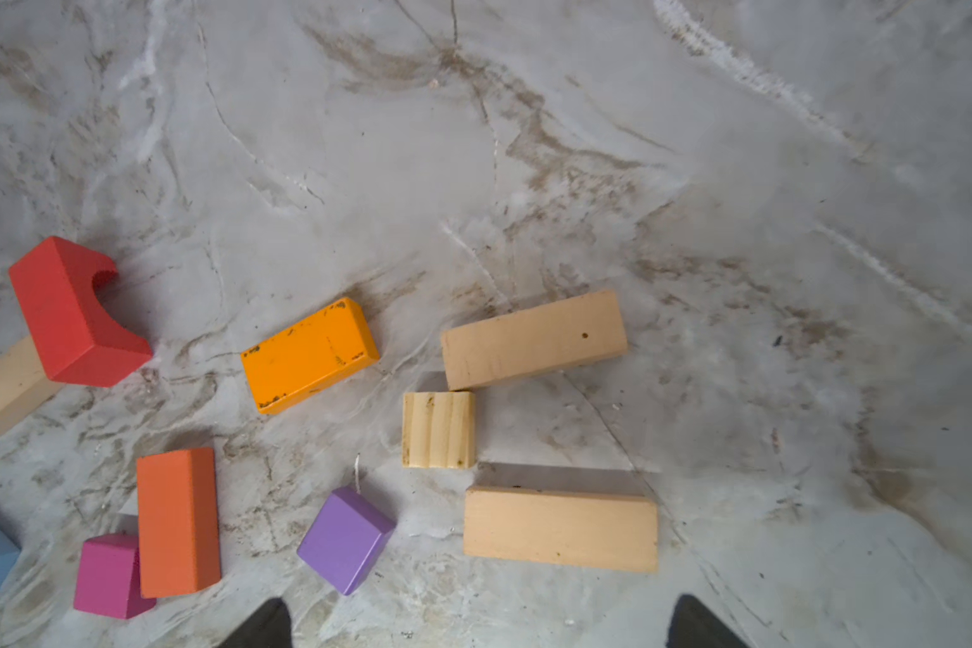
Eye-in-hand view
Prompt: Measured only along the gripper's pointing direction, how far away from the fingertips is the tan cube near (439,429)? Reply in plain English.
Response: The gripper's remaining advance to be level with the tan cube near (439,429) is 8.9 centimeters.

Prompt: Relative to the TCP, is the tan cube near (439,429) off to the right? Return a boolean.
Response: False

